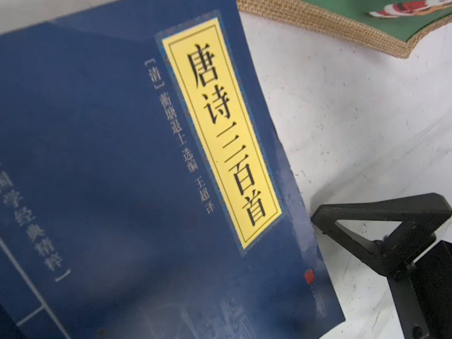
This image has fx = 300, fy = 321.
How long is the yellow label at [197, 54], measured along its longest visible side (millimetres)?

I'd guess 89 mm.

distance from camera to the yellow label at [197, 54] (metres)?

Roughly 0.116 m from the viewpoint.

